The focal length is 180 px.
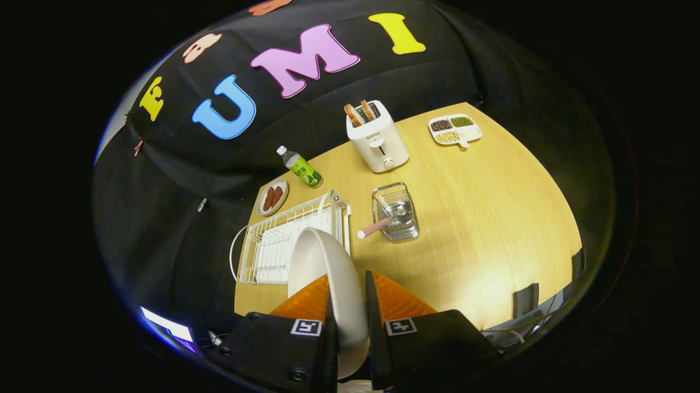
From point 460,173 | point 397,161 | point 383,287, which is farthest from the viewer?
point 397,161

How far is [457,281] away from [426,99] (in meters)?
0.779

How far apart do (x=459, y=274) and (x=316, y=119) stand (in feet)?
2.456

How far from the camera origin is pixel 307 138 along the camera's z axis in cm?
71.3

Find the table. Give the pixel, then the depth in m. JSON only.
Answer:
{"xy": [481, 218], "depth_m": 0.304}

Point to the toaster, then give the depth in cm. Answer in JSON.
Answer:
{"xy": [378, 143], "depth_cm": 39.7}

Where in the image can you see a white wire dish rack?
(274,245)

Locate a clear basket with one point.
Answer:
[395,213]

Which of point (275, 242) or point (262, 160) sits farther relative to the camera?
point (262, 160)

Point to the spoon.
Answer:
(374,227)

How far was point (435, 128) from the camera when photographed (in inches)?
19.27

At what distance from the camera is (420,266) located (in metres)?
0.316

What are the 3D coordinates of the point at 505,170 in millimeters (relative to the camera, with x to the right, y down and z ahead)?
(368, -95, 315)

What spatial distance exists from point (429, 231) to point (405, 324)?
316 millimetres

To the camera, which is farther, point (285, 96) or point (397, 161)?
point (285, 96)

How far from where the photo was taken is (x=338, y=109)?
620 mm

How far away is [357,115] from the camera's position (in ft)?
1.427

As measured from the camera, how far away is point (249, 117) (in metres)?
0.564

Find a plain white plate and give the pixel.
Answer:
(320, 270)

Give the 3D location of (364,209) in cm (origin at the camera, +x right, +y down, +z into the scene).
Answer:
(2.5, 1.8, 46.4)

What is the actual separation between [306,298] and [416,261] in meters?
0.286

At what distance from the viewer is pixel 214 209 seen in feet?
2.781

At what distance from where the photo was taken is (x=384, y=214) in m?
0.346
